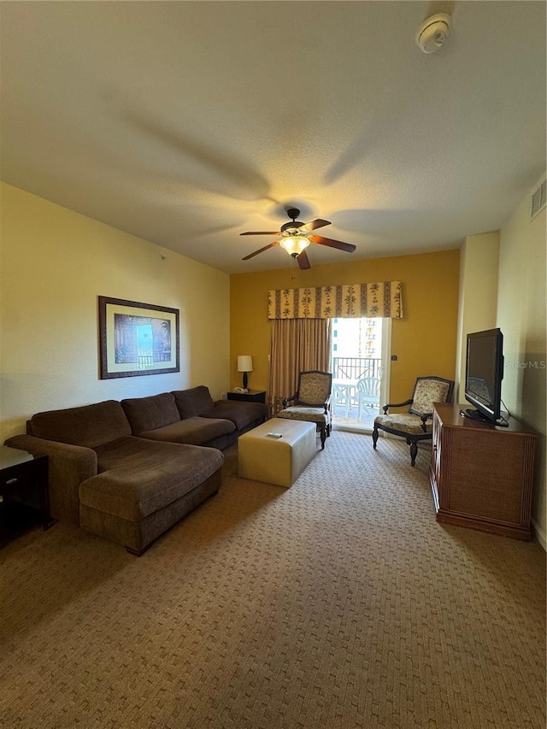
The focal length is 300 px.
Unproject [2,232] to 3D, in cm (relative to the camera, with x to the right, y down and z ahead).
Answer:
(-229, -112, 255)

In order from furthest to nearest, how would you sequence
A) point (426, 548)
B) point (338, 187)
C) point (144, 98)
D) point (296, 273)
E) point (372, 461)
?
point (296, 273) → point (372, 461) → point (338, 187) → point (426, 548) → point (144, 98)

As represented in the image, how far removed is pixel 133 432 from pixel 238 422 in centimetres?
134

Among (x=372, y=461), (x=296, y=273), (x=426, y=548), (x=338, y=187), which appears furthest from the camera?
(x=296, y=273)

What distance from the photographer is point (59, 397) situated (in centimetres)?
302

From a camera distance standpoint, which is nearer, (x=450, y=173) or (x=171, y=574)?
(x=171, y=574)

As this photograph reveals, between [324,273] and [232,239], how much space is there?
1765 mm

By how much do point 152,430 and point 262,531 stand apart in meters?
1.89

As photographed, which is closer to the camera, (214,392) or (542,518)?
(542,518)

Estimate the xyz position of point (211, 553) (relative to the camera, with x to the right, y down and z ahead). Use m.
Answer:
(-0.42, 1.29, 2.06)

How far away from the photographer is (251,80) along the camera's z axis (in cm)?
152

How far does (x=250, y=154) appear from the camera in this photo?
82.7 inches

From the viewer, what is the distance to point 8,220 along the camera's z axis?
2.57m

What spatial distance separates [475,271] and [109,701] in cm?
460

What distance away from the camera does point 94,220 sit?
328 cm

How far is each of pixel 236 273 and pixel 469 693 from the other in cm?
554

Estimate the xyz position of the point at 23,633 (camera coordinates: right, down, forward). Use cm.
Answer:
(-123, 132, 148)

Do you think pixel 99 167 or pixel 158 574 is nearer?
pixel 158 574

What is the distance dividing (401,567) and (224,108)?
298cm

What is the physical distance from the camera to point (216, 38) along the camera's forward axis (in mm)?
1315

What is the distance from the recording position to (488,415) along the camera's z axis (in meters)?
2.43

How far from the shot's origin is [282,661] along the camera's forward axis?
1.37 metres

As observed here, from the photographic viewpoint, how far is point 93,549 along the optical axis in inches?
82.0
